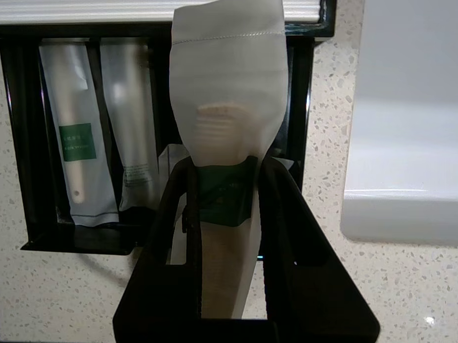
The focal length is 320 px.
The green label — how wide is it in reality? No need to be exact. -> Looks like 1 in.
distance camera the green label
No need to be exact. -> Estimated at 10 in.
